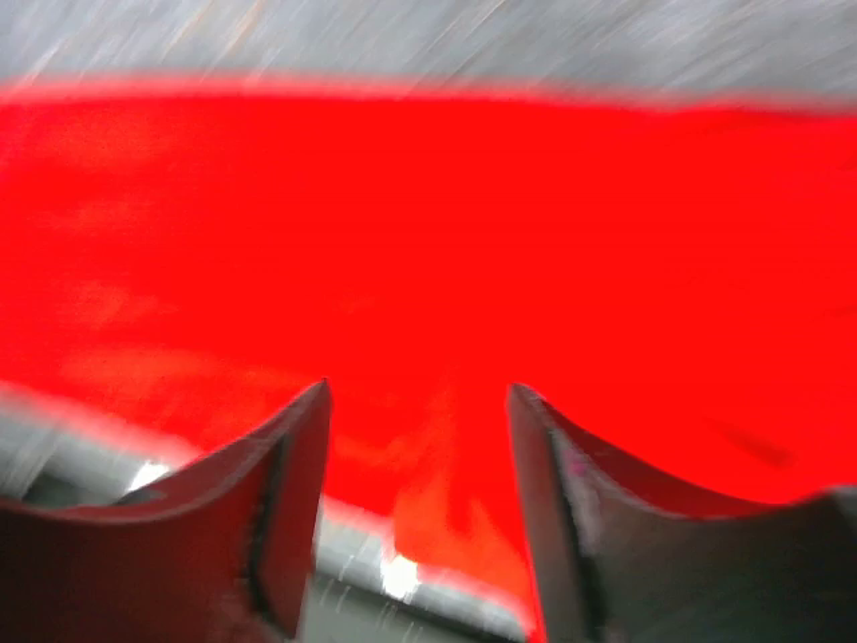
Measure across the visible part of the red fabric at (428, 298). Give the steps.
Physical size ≈ 24.6 cm
Edges: (422, 562), (433, 97)
Size in pixels = sqrt((433 - 422)^2 + (562 - 97)^2) = 465 px
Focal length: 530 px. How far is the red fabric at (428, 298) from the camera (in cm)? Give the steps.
Depth = focal length * physical size / size in pixels = 530 * 24.6 / 465 = 28.0 cm
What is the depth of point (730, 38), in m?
0.204
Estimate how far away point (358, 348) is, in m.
0.279
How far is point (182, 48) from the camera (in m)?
0.285
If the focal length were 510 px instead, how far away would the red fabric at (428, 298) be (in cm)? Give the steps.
Depth = focal length * physical size / size in pixels = 510 * 24.6 / 465 = 27.0 cm
